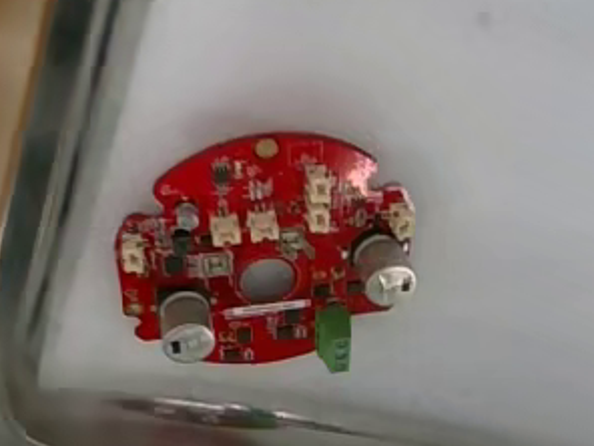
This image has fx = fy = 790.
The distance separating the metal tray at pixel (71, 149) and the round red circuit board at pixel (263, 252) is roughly 2.6 in.
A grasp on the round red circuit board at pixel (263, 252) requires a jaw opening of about 3.4 in.
